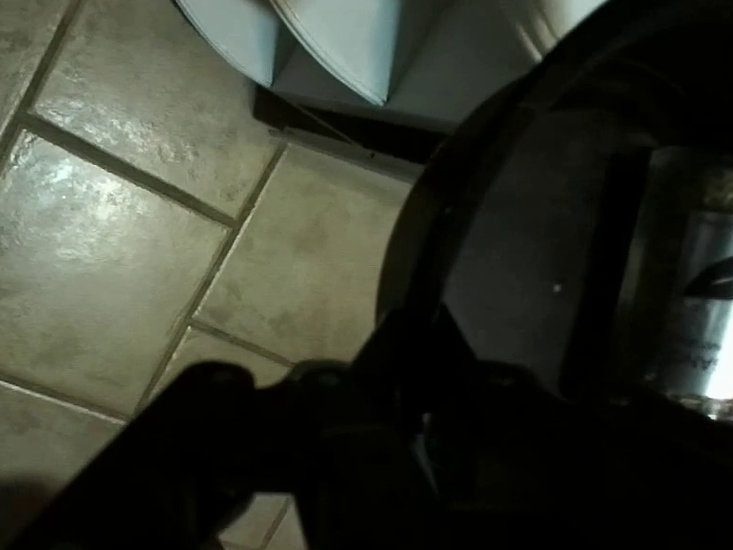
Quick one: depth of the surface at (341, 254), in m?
It's 1.015 m away.
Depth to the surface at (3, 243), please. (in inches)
Somewhere near 31.1 in.
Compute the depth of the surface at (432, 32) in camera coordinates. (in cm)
About 59.2 cm.
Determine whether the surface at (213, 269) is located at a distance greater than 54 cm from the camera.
Yes.
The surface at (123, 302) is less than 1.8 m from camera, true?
Yes.
